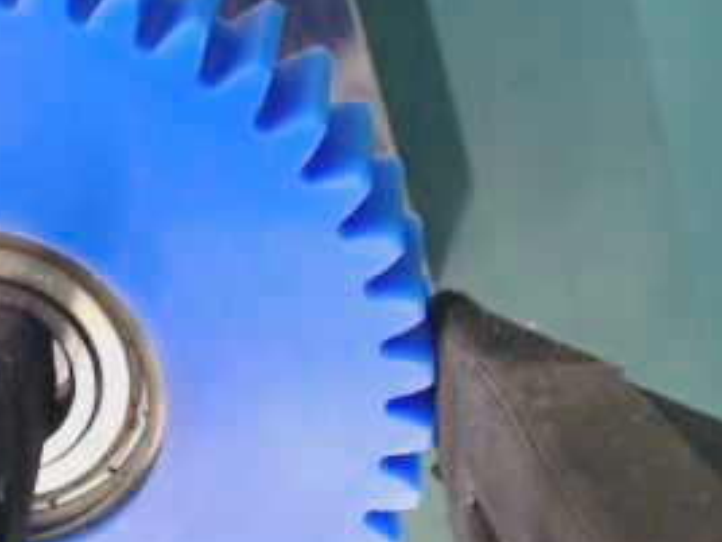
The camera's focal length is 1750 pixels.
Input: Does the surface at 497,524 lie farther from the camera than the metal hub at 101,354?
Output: No
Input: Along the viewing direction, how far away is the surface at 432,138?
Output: Its depth is about 26.1 centimetres.
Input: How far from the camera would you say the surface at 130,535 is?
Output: I'd say 16.1 centimetres.
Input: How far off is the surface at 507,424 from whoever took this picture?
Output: Looks like 12.2 centimetres.
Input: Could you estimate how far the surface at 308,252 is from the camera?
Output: It's roughly 15.0 centimetres from the lens.
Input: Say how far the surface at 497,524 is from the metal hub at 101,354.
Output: approx 4.4 centimetres
